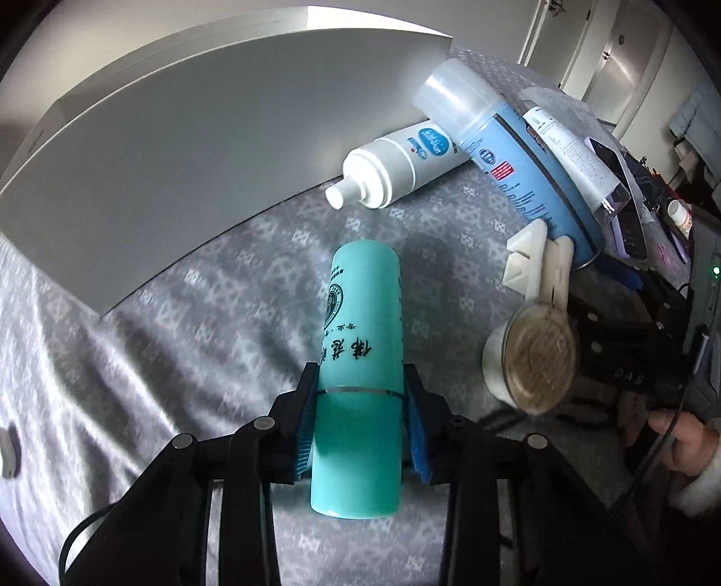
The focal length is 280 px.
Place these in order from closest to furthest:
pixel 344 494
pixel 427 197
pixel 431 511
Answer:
pixel 344 494 < pixel 431 511 < pixel 427 197

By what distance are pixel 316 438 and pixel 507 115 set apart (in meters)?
0.20

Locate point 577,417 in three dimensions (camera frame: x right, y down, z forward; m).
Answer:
(0.146, 0.077, 0.127)

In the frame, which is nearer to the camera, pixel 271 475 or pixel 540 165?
pixel 271 475

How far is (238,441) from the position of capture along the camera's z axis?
0.206 feet

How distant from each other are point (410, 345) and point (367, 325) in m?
0.04

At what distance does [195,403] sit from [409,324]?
0.12 m

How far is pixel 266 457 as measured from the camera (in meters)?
0.06

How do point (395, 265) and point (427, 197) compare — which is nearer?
point (395, 265)

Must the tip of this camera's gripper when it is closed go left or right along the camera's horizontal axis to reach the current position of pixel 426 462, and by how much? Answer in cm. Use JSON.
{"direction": "right", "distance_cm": 1.9}

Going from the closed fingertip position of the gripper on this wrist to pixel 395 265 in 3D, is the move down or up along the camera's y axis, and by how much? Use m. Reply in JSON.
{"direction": "up", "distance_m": 0.053}

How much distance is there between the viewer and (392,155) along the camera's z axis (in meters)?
0.16

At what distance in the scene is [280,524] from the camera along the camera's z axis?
100 millimetres

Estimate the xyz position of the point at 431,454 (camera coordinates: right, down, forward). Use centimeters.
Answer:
(2.0, 4.2, 6.5)

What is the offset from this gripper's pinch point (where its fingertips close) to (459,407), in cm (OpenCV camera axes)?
(5.5, 2.2, 0.3)

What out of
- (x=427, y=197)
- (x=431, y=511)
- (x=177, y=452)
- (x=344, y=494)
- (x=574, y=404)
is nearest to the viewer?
(x=177, y=452)

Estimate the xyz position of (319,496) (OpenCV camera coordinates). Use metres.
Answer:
(-0.014, 0.071, 0.081)

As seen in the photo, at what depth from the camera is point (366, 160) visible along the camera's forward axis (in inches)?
6.04

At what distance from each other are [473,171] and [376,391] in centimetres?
20.9

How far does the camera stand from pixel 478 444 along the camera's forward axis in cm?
6.3

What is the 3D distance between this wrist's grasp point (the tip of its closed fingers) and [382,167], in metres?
0.12

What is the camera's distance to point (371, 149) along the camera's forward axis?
15.5cm

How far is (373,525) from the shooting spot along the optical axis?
4.11 inches

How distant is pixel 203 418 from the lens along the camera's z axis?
0.377 ft

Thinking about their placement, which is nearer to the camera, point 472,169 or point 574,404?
point 574,404

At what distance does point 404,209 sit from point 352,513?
177mm

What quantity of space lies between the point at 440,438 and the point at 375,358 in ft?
0.13
